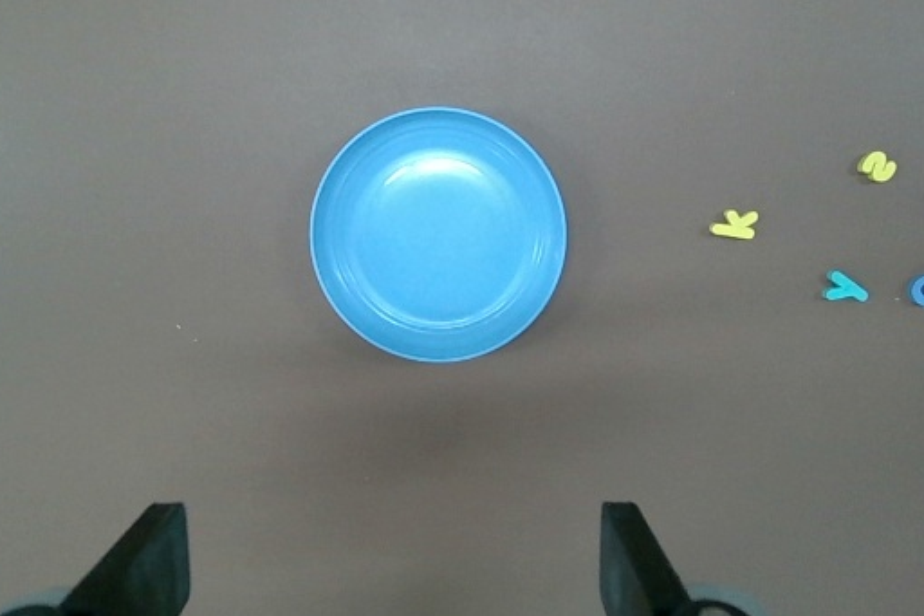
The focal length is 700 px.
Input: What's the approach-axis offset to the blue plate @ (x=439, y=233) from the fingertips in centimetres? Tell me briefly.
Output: 39.6 centimeters in the pointing direction.
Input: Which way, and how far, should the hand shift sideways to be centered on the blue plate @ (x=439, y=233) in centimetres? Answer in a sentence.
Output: That's 0.9 centimeters right.
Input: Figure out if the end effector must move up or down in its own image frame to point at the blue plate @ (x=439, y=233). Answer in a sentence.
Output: It has to go up to point at the blue plate @ (x=439, y=233).
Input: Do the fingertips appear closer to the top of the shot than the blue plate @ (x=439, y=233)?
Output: No.
